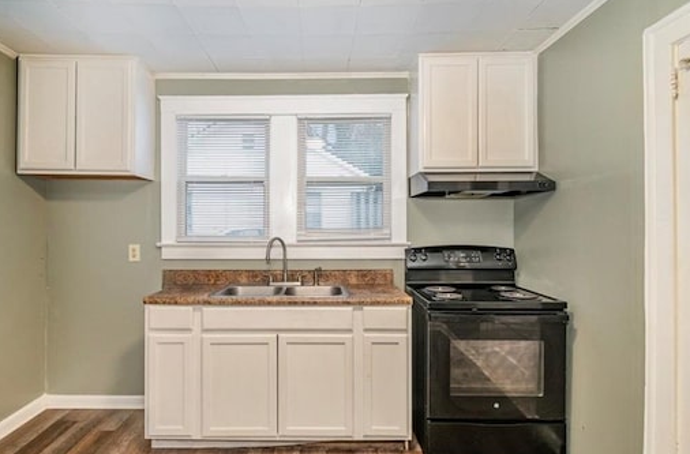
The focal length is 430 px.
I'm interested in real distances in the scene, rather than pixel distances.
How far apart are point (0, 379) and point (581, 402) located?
3.33m

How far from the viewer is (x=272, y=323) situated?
2.39m

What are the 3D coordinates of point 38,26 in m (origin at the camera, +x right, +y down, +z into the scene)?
(-1.66, -1.08, 2.22)

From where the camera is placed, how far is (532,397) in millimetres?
2367

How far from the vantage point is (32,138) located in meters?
2.56

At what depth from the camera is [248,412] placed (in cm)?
238

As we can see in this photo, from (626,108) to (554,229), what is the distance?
2.63 feet

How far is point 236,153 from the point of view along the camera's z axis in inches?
119

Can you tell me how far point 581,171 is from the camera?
7.46 ft

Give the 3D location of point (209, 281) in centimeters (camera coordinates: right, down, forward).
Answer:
(-97, 39, 297)

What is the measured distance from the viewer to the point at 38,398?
283 cm

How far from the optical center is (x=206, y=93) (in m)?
3.00

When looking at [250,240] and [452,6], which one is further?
[250,240]

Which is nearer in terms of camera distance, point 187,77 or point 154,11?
point 154,11

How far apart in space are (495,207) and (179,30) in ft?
7.60

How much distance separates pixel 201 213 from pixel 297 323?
46.3 inches

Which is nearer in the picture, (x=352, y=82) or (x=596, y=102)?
(x=596, y=102)

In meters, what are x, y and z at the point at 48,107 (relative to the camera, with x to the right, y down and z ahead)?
(-1.87, -0.75, 2.58)

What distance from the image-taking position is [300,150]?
303 centimetres

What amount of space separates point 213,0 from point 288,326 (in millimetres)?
1717

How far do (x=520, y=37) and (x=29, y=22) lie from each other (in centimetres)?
270
